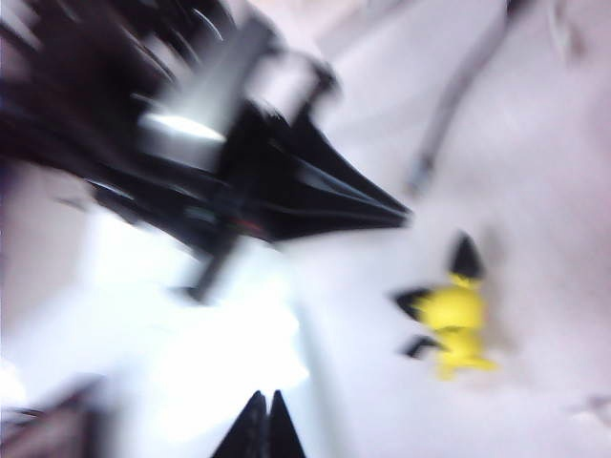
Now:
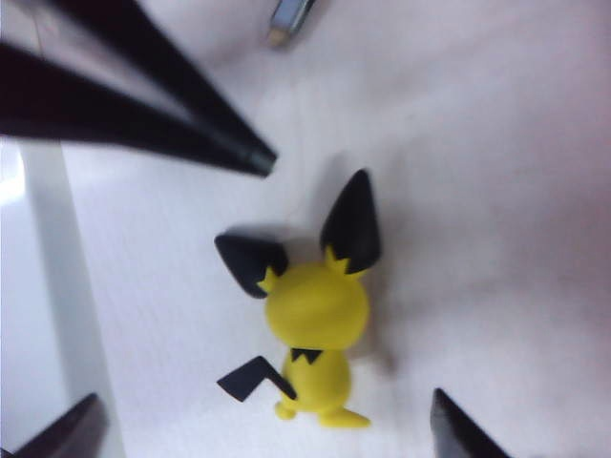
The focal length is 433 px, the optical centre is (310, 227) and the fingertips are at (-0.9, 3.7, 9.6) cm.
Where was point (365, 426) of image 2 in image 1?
[495, 369]
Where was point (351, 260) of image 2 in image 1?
[470, 278]
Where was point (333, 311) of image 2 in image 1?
[464, 305]
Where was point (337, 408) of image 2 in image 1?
[477, 355]
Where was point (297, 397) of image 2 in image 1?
[451, 351]
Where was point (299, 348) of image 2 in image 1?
[446, 327]
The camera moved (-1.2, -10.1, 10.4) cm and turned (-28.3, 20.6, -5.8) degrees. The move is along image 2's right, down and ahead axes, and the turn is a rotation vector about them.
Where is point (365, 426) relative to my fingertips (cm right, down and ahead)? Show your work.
In image 1: (495, 369)
Lens distortion: small
With the camera's turn undone = (495, 369) rotated by (28.3, -20.6, 5.8) degrees = (320, 154)
Disparity in y = 154 − 426 = -272 px
Pixels from centre = 154 − 227 = -73 px
Depth = (focal length × move down − pixels from centre × move ahead) ÷ disparity = (433 × (-10.1) − (-73) × 10.4) ÷ (-272) = (-4373.3 − (-759.2)) ÷ (-272) = -3614.1 ÷ (-272) = 13.3 cm
Right of the camera = (x − centre x) × depth ÷ focal length = (365 − 310) × 13.3 ÷ 433 = 1.7 cm
Down from the camera = (y − centre y) × depth ÷ focal length = (426 − 227) × 13.3 ÷ 433 = 6.1 cm
From the fingertips = (right, down, depth) − fingertips = (1.7, 6.1, 13.3) − (-0.9, 3.7, 9.6) = (2.6, 2.4, 3.7) cm
Between the fingers? no
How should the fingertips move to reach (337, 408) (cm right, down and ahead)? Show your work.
In image 1: (477, 355)
Lens distortion: small
With the camera's turn undone = (477, 355) rotated by (28.3, -20.6, 5.8) degrees = (307, 140)
Disparity in y = 140 − 408 = -268 px
Pixels from centre = 140 − 227 = -87 px
Depth = (focal length × move down − pixels from centre × move ahead) ÷ disparity = (433 × (-10.1) − (-87) × 10.4) ÷ (-268) = (-4373.3 − (-904.8)) ÷ (-268) = -3468.5 ÷ (-268) = 12.9 cm
Right of the camera = (x − centre x) × depth ÷ focal length = (337 − 310) × 12.9 ÷ 433 = 0.8 cm
Down from the camera = (y − centre y) × depth ÷ focal length = (408 − 227) × 12.9 ÷ 433 = 5.4 cm
From the fingertips = (right, down, depth) − fingertips = (0.8, 5.4, 12.9) − (-0.9, 3.7, 9.6) = (1.7, 1.7, 3.3) cm
Between the fingers? no
